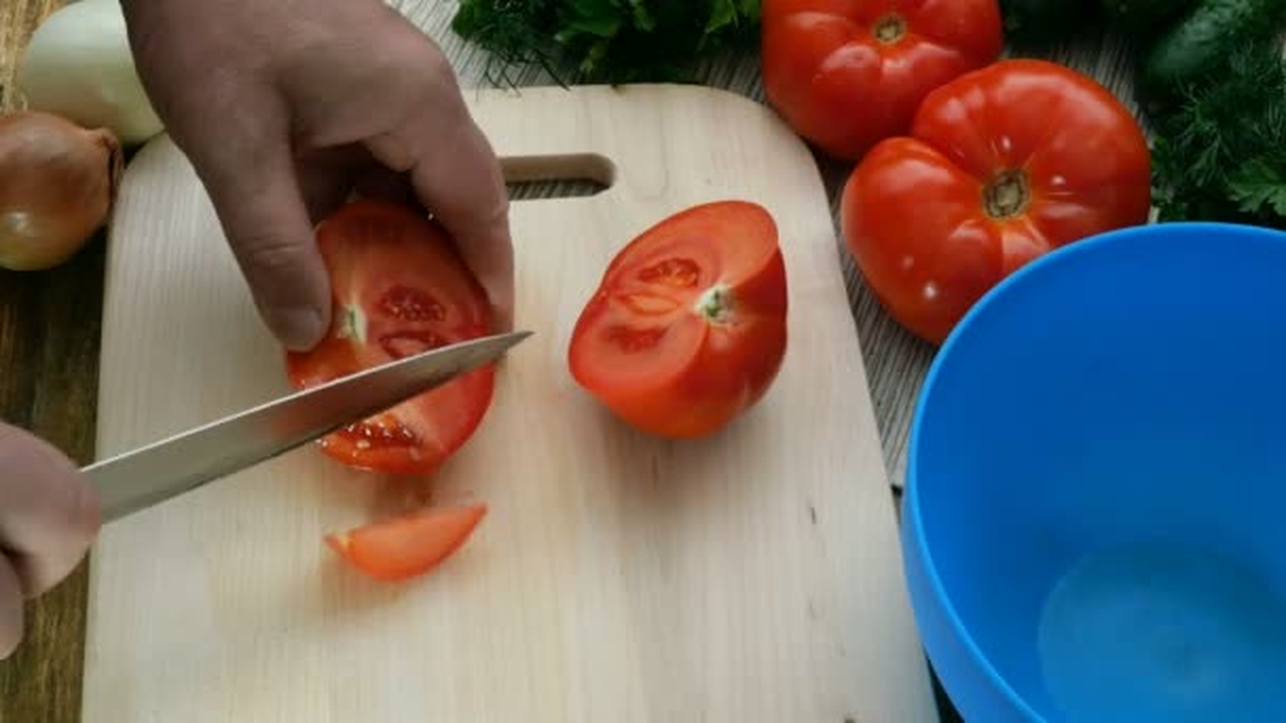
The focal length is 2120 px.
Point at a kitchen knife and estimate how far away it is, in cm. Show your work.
Position in the image: (278, 425)
Edges: (100, 493), (527, 332)
Size in the image = √((527 − 100)² + (493 − 332)²) = 456 px
Physical size ≈ 12.6 cm
Depth = focal length × physical size ÷ size in the image = 2120 × 12.6 ÷ 456 = 58.6 cm
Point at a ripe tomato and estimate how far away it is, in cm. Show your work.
Position in the image: (990, 187)
Edges: (859, 267), (1124, 106)
Size in the image = √((1124 − 859)² + (267 − 106)²) = 310 px
Physical size ≈ 9.7 cm
Depth = focal length × physical size ÷ size in the image = 2120 × 9.7 ÷ 310 = 66.3 cm
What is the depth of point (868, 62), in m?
0.70
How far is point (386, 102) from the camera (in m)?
0.61
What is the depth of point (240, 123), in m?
0.59
